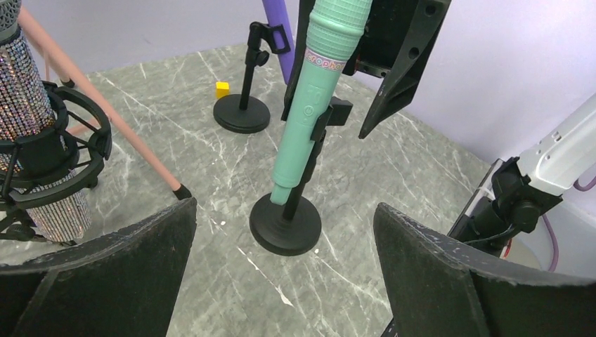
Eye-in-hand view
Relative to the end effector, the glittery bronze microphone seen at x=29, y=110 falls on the left.
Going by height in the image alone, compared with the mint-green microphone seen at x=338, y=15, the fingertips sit lower.
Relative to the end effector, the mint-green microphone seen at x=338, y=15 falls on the right.
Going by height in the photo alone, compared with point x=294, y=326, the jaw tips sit higher.
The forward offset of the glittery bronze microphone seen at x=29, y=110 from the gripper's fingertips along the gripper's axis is 5.1 centimetres.
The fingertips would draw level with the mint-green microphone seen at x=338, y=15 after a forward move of 14.9 centimetres.
